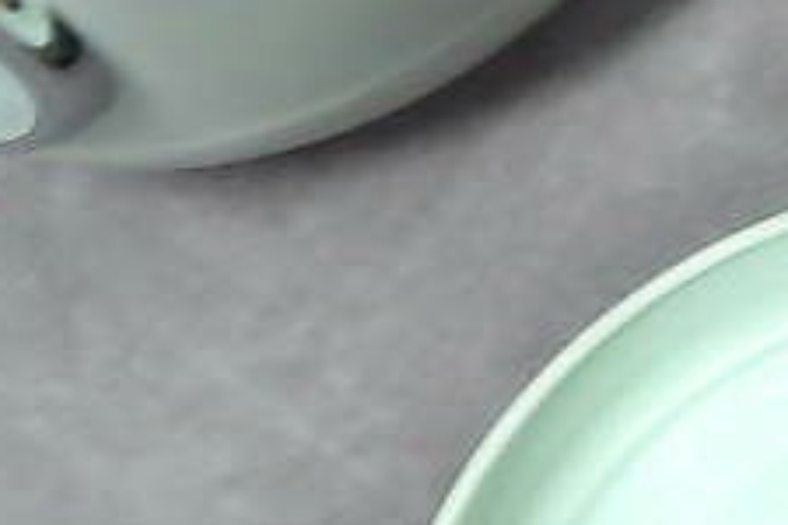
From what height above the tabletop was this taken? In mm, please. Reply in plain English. It's 275 millimeters up.
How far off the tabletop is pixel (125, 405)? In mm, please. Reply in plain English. It's 0 millimeters up.
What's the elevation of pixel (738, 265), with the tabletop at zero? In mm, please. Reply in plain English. It's 27 millimeters up.
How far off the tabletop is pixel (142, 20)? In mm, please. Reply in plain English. Its height is 77 millimeters.
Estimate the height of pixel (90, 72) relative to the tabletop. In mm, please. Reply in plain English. It's 68 millimeters up.
